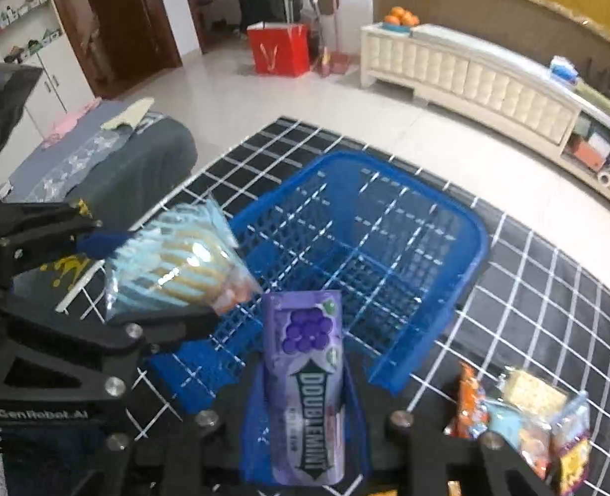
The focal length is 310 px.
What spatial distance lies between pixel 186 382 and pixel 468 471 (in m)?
0.189

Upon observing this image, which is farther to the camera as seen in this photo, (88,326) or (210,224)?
(210,224)

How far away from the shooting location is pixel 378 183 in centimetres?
29.1

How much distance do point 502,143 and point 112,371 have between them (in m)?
1.636

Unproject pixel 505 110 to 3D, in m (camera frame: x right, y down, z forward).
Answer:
(0.957, -0.695, 1.132)

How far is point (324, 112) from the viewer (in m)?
1.443

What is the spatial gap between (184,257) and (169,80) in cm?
276.7

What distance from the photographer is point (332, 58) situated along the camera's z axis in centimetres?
178.6

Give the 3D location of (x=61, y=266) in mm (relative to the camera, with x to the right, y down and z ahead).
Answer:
(-576, 24, 551)

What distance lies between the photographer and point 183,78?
84.33 inches

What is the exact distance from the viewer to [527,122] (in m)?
1.086

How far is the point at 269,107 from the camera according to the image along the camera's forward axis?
1.541 m

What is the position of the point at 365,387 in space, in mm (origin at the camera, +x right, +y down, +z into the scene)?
(20, 45, 90)

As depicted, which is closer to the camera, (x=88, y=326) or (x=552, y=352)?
(x=88, y=326)

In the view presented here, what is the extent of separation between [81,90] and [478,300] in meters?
2.737

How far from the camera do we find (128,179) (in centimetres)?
61.9

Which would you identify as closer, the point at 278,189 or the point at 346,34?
the point at 278,189

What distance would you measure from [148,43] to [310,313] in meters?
3.387

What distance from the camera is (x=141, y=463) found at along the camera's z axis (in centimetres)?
5.4

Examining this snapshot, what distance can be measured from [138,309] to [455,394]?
11.60 inches

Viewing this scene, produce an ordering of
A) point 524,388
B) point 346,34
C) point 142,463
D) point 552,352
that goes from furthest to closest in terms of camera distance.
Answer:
1. point 346,34
2. point 552,352
3. point 524,388
4. point 142,463

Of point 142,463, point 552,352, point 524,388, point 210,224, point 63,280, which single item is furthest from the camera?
point 63,280

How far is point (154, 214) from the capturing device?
1.496 feet
